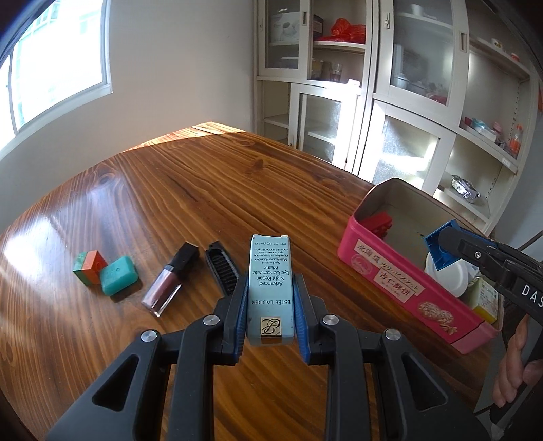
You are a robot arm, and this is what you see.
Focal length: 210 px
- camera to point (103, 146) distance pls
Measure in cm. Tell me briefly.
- The camera's distance to point (103, 146) comes out to 81.0 cm.
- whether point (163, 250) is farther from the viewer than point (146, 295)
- yes
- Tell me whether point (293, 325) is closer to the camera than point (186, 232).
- yes
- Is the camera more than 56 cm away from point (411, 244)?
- no
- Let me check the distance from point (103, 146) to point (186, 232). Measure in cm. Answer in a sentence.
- Measured in 3D, the distance from point (103, 146) to point (186, 232) is 105.4 cm.
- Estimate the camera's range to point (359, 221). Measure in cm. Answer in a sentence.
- Seen from the camera, point (359, 221) lies at a depth of 23.9 cm.
